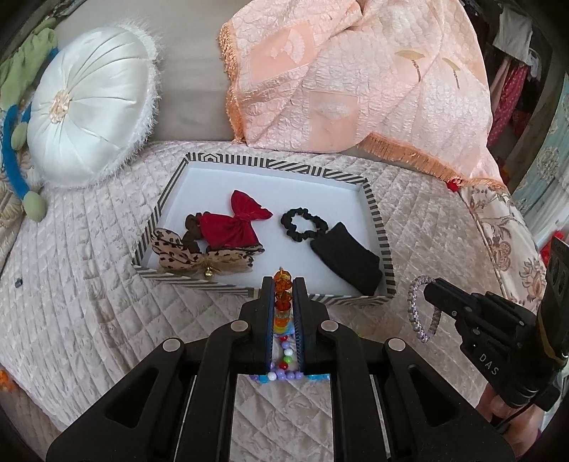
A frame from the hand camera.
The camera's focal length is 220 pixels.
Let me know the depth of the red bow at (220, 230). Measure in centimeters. 26.9 cm or so.
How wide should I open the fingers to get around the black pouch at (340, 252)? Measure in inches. I'd put it at 2.0 in.
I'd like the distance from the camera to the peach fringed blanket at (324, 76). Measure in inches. The camera is 13.9 in from the peach fringed blanket at (324, 76).
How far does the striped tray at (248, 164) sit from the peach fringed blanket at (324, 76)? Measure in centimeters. They're about 24.4 cm apart.
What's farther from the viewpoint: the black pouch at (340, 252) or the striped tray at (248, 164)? The more distant is the striped tray.
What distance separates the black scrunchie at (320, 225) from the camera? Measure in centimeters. It's 31.7 cm away.
